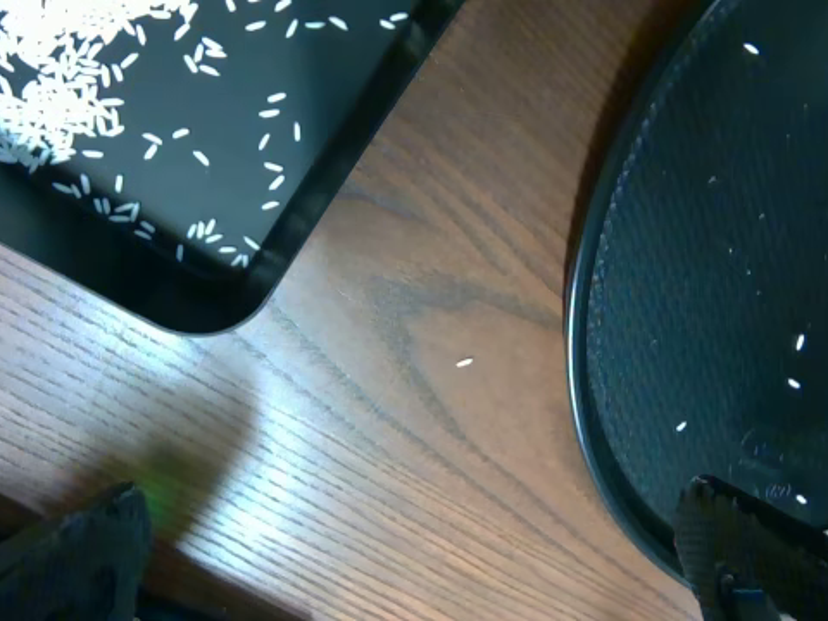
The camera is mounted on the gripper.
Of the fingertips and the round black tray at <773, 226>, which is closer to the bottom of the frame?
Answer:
The fingertips
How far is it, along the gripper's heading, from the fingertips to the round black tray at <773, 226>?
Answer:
16.2 centimeters
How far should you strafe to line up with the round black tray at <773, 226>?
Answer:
Right 15.5 centimeters
